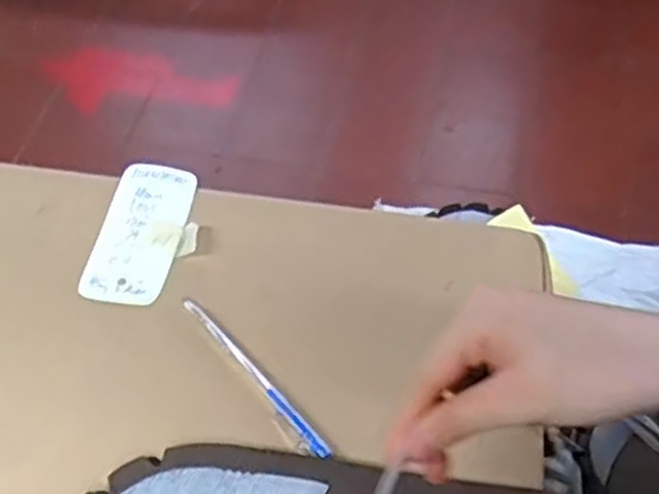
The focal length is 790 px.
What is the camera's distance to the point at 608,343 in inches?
12.35

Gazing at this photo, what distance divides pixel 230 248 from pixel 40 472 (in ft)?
0.55

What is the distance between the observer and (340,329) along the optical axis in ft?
1.51

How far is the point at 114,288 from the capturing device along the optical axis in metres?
0.49

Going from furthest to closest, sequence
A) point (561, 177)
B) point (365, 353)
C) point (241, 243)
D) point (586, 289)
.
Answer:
1. point (561, 177)
2. point (586, 289)
3. point (241, 243)
4. point (365, 353)

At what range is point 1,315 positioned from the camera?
1.582 feet

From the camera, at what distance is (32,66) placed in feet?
5.61

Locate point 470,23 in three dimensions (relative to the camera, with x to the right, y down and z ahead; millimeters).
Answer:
(306, -484, 1694)

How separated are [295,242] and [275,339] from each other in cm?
7.0

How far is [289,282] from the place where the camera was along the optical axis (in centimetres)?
48.4

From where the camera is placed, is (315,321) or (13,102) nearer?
(315,321)

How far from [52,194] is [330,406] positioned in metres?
0.24

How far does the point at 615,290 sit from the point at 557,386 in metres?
0.90

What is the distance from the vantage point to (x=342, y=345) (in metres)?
0.45

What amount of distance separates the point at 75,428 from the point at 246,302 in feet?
0.38

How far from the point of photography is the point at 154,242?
50.1 cm

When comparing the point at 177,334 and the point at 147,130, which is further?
the point at 147,130

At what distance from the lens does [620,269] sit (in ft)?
3.80

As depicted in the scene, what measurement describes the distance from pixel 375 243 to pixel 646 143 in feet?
4.13

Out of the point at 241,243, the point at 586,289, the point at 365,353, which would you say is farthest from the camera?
the point at 586,289

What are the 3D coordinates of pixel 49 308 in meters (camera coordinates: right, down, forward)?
(-0.168, 0.037, 0.483)

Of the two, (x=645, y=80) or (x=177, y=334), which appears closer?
(x=177, y=334)

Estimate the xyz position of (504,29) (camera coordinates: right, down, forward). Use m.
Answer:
(0.380, -0.473, 1.700)
